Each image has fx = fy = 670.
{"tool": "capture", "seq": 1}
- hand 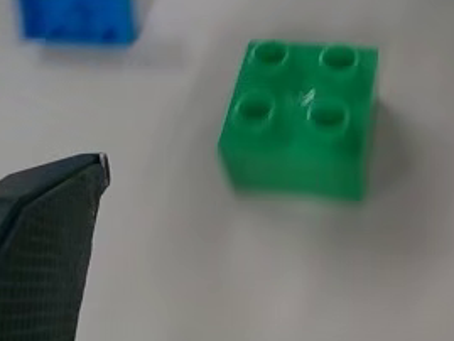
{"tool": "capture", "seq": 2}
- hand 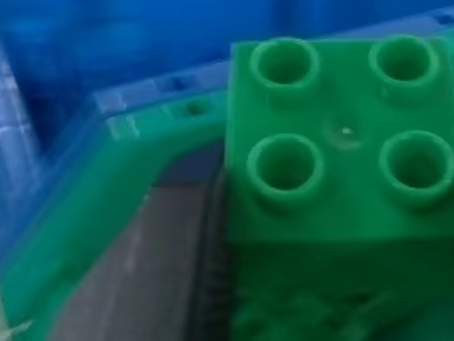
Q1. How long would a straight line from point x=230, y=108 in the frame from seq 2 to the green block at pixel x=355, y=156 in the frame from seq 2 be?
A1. Roughly 1.8 centimeters in a straight line.

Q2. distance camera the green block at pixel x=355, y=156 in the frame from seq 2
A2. The camera is 8.4 centimeters from the green block at pixel x=355, y=156 in the frame from seq 2.

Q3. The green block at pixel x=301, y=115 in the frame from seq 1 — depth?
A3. 13.9 centimeters, roughly.

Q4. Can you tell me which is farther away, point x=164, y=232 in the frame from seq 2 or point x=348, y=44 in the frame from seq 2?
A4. Farther: point x=348, y=44 in the frame from seq 2

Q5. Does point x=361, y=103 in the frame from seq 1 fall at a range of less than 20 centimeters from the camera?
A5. Yes.

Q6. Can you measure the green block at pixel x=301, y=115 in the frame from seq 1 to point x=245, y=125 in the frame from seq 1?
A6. The distance is about 1.2 centimeters.

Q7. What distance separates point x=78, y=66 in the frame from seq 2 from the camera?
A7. It's 26.1 centimeters away.

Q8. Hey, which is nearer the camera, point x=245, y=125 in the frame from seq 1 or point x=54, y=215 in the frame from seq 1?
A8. Point x=54, y=215 in the frame from seq 1 is in front.

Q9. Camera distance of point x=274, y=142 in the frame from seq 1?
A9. Around 13.7 centimeters.

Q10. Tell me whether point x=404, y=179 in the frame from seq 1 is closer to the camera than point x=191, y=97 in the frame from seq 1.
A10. Yes.

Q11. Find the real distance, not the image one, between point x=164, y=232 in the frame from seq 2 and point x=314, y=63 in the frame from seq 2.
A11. It comes to 3.3 centimeters.

